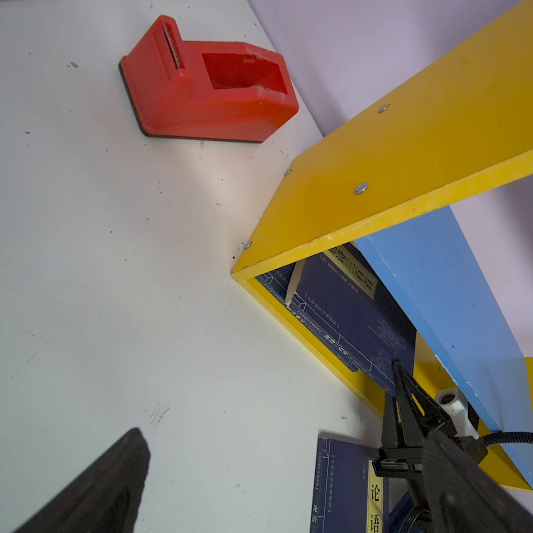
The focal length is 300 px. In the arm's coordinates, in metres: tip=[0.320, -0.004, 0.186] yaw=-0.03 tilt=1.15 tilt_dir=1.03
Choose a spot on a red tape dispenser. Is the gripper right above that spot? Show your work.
Red tape dispenser: at (204, 89)
Spot straight below the gripper: (99, 434)
Error right in the picture ≈ -0.005 m, ignoring height (the point only appears right of the landing spot because of the viewpoint)
Error up in the picture ≈ 0.239 m
Picture right, in the arm's axes = (cos(yaw), sin(yaw)) = (cos(-0.03), sin(-0.03)) = (1.000, -0.030)
Picture up, in the arm's axes = (-sin(yaw), cos(yaw)) = (0.030, 1.000)
Move = error right * picture right + error up * picture up = -0.005 * (1.000, -0.030) + 0.239 * (0.030, 1.000) = (0.002, 0.239) m
Goal = tip + move = (0.320, -0.004) + (0.002, 0.239) = (0.322, 0.235) m
Distance to move = sqrt(0.002^2 + 0.239^2) = 0.239 m
Lined up (within 0.02 m)? 0.239 >= 0.02, so no
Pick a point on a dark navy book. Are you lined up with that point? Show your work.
Dark navy book: at (349, 493)
Spot straight below the gripper: (99, 434)
Error right in the picture ≈ 0.273 m
Error up in the picture ≈ -0.061 m
Picture right, in the arm's axes = (cos(yaw), sin(yaw)) = (cos(-0.03), sin(-0.03)) = (1.000, -0.030)
Picture up, in the arm's axes = (-sin(yaw), cos(yaw)) = (0.030, 1.000)
Move = error right * picture right + error up * picture up = 0.273 * (1.000, -0.030) + (-0.061) * (0.030, 1.000) = (0.271, -0.069) m
Goal = tip + move = (0.320, -0.004) + (0.271, -0.069) = (0.591, -0.073) m
Distance to move = sqrt(0.271^2 + (-0.069)^2) = 0.280 m
Lined up (within 0.02 m)? 0.280 >= 0.02, so no
